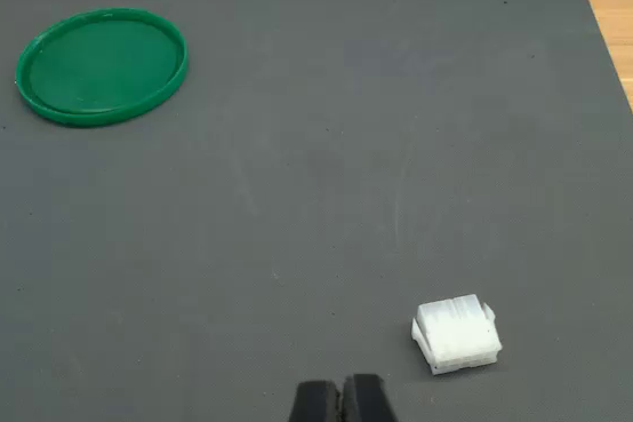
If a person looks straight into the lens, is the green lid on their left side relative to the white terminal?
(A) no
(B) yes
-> (A) no
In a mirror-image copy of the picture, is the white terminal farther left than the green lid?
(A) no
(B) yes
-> (B) yes
